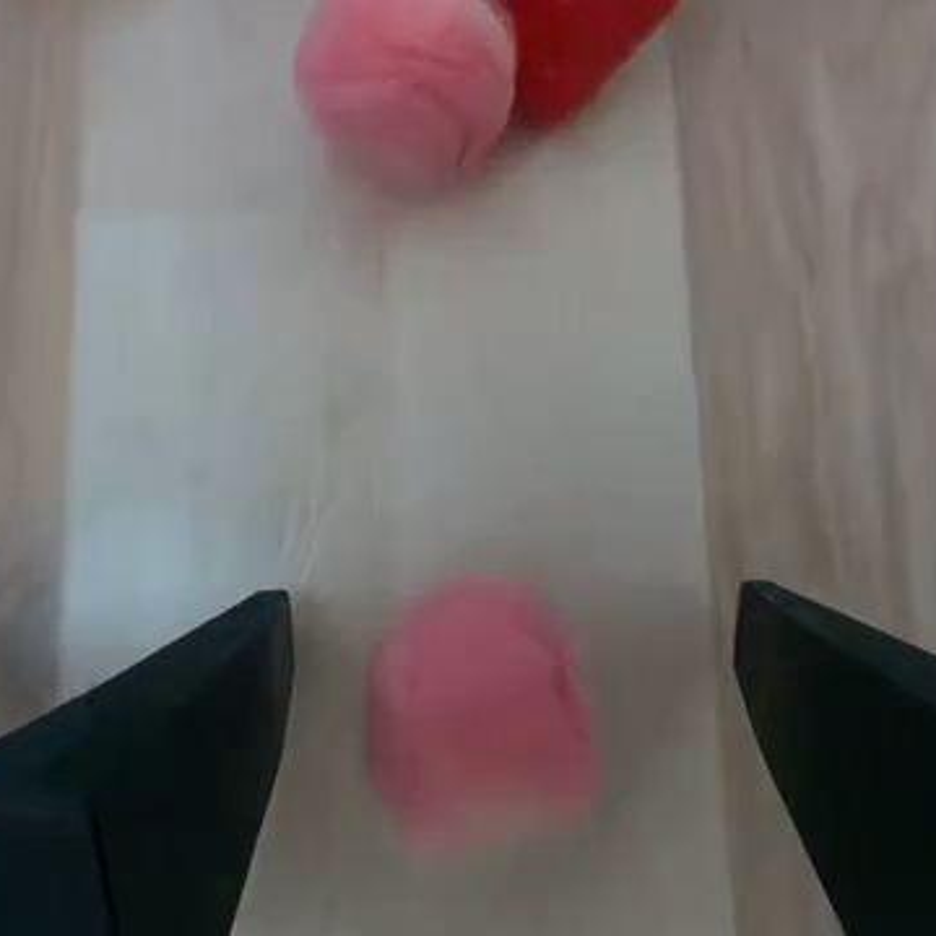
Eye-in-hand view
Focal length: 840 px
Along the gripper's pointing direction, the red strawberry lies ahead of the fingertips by 2.6 centimeters.
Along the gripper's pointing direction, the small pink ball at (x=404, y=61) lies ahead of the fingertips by 1.6 centimeters.
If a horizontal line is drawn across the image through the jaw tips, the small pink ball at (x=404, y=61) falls above it.
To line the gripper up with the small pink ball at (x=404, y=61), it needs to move 1.3 centimeters left.
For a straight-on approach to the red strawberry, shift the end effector 1.0 centimeters right and 7.2 centimeters up.
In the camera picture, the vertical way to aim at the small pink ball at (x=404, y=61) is up.
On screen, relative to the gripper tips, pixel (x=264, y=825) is lower.
